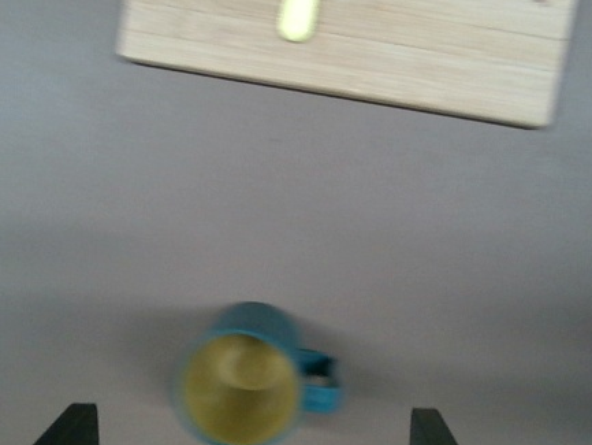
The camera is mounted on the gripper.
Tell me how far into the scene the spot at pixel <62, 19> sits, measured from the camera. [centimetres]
42.1 cm
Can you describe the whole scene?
The camera looks down on a plain grey surface with a blurry blue mug near the bottom, its inside a yellowish colour. A light wooden board comes in from the top edge with a pale yellow, rounded object lying on it. Two dark gripper fingers show at the bottom edge.
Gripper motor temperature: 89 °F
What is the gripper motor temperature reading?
89 °F
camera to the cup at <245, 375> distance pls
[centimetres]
42.6 cm
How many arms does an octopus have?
Eight arms
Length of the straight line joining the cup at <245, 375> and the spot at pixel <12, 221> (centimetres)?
23.0 cm
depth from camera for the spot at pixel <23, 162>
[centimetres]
42.9 cm
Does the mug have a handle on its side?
Yes, there is a handle on the right side of the mug.
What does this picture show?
It shows a blue mug with a yellowish inside on a grey surface, with part of a wooden board at the top.
